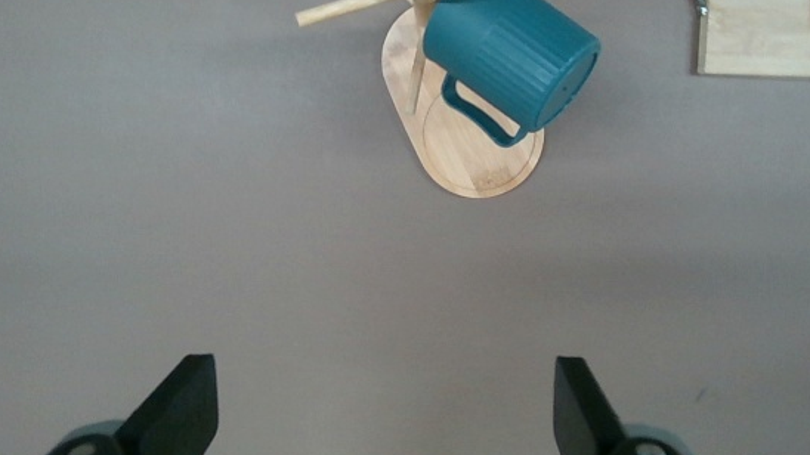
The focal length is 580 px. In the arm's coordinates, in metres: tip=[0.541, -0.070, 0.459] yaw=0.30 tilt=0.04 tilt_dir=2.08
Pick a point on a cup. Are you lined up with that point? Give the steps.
Cup: at (513, 48)
Where the gripper would land: (416, 212)
Offset right in the picture: about 0.068 m
Offset up in the picture: about 0.132 m
Picture right, in the arm's axes = (cos(yaw), sin(yaw)) = (cos(0.30), sin(0.30)) = (0.955, 0.296)
Picture up, in the arm's axes = (-sin(yaw), cos(yaw)) = (-0.296, 0.955)
Move = offset right * picture right + offset up * picture up = 0.068 * (0.955, 0.296) + 0.132 * (-0.296, 0.955) = (0.026, 0.146) m
Goal = tip + move = (0.541, -0.070) + (0.026, 0.146) = (0.567, 0.076) m
Distance to move = sqrt(0.026^2 + 0.146^2) = 0.148 m
Lined up (within 0.02 m)? 0.148 >= 0.02, so no
